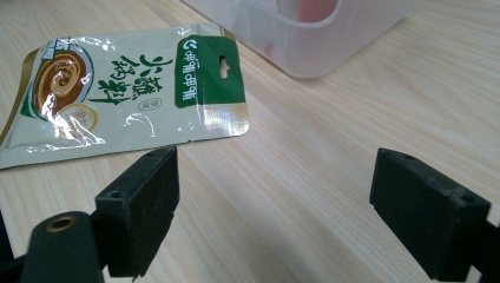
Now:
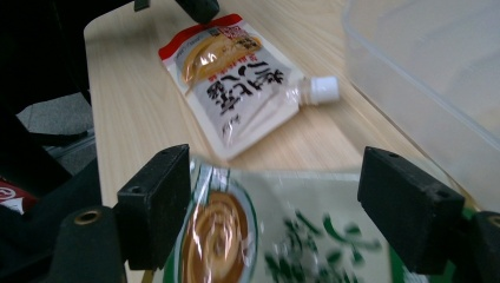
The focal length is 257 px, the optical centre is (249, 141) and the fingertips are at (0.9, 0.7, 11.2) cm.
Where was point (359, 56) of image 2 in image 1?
out of view
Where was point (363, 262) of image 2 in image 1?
[162, 70]
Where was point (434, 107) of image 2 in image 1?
out of view
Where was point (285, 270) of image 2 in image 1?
[113, 86]
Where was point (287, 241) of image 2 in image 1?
[114, 72]
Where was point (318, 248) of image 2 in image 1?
[136, 71]
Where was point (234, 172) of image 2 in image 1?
[73, 38]
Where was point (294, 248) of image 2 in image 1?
[119, 74]
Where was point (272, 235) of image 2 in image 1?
[104, 70]
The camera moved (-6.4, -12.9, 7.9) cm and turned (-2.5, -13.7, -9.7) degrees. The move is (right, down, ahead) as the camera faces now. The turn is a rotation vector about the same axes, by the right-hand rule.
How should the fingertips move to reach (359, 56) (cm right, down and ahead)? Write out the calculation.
In image 1: out of view, so can't triangulate
Depth ≈ 15.9 cm
Right of the camera = (x - centre x) × depth / focal length = (359 - 249) × 15.9 / 257 = 6.8 cm
Down from the camera = (y - centre y) × depth / focal length = (56 - 141) × 15.9 / 257 = -5.3 cm
From the fingertips = (right, down, depth) - fingertips = (6.8, -5.3, 15.9) - (0.9, 0.7, 11.2) = (5.9, -6.0, 4.7) cm
Between the fingers? no
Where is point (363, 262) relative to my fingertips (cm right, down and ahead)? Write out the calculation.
In image 1: (162, 70)
Lens distortion: small
Without the rotation = (162, 70) rotated by (2.5, 13.7, 9.7) degrees = (239, 53)
Parallax in y = 53 - 262 = -209 px
Pixels from centre = 53 - 141 = -88 px
Depth = (focal length × move down - pixels from centre × move ahead) / parallax = (257 × (-12.9) - (-88) × 7.9) / (-209) = (-3315.3 - (-695.2)) / (-209) = -2620.1 / (-209) = 12.5 cm
Right of the camera = (x - centre x) × depth / focal length = (363 - 249) × 12.5 / 257 = 5.5 cm
Down from the camera = (y - centre y) × depth / focal length = (262 - 141) × 12.5 / 257 = 5.9 cm
From the fingertips = (right, down, depth) - fingertips = (5.5, 5.9, 12.5) - (0.9, 0.7, 11.2) = (4.6, 5.2, 1.3) cm
Between the fingers? no
